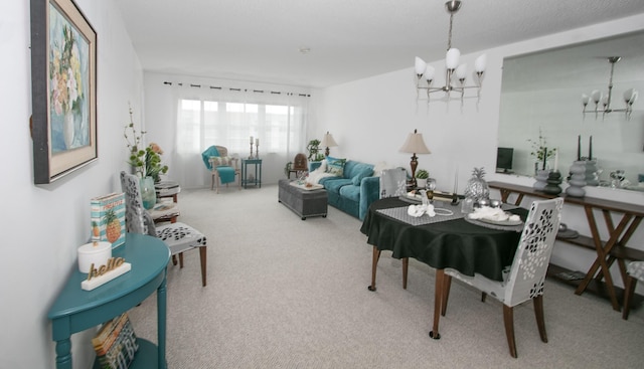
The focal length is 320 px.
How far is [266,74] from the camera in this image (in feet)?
20.0

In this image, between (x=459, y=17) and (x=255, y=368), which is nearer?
(x=255, y=368)

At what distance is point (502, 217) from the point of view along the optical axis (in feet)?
6.89

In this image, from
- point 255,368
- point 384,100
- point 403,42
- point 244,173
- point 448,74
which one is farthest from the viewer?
point 244,173

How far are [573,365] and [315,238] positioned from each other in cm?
265

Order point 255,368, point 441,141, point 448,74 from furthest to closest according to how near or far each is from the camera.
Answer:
1. point 441,141
2. point 448,74
3. point 255,368

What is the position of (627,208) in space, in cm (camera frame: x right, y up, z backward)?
(244, -19, -255)

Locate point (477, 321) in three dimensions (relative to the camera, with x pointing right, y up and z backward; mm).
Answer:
(1134, -998, -2330)

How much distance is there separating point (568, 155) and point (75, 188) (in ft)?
13.4

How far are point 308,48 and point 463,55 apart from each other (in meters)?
2.01

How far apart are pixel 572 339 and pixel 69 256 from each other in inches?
117

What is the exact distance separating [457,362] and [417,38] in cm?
308

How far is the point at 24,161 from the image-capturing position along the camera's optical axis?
967mm

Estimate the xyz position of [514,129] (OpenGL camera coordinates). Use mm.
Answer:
(2195, 631, -3639)

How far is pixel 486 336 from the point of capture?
216cm

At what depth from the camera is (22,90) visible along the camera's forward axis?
961 mm

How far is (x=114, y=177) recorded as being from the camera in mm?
2615

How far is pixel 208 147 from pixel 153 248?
18.6 ft

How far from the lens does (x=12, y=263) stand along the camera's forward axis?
2.89 ft

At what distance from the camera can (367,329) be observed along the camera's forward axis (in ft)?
7.17

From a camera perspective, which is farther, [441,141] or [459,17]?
[441,141]

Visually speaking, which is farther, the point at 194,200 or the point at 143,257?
the point at 194,200

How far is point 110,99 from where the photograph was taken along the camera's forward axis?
2.40m
